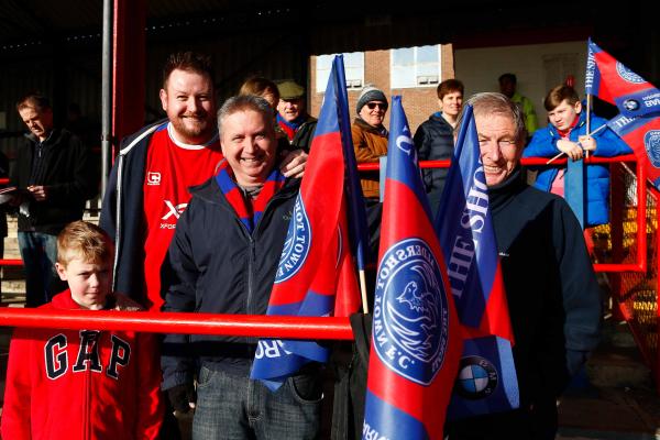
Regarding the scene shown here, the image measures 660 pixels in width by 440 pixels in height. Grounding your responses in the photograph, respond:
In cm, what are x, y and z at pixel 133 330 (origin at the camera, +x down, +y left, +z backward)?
(31, 54, -174)

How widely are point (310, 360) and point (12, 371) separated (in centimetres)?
108

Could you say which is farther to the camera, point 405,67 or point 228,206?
point 405,67

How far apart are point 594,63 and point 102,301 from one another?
3.80m

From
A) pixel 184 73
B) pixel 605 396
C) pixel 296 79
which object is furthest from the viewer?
pixel 296 79

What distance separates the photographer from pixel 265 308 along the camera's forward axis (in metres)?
2.05

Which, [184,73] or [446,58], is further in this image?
[446,58]

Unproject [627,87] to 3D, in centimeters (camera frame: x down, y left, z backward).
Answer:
(-92, -207, -436)

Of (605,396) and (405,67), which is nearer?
(605,396)

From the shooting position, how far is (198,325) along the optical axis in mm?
1677

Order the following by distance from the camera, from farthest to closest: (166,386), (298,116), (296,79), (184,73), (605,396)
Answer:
1. (296,79)
2. (298,116)
3. (605,396)
4. (184,73)
5. (166,386)

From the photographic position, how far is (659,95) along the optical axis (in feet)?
14.0

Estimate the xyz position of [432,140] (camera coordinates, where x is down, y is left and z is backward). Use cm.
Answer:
(-64, -82, -502)

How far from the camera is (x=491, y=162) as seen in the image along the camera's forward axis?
71.2 inches

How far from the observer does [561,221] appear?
1.82 m

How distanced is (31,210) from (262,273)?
3.10 metres

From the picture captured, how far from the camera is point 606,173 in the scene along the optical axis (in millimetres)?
4625

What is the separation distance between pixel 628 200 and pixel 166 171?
4.06m

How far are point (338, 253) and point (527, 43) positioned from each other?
37.2 feet

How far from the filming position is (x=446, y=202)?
1.64m

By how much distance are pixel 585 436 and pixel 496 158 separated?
2.36 metres

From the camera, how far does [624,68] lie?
4.46 meters

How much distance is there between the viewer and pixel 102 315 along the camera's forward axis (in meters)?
1.75
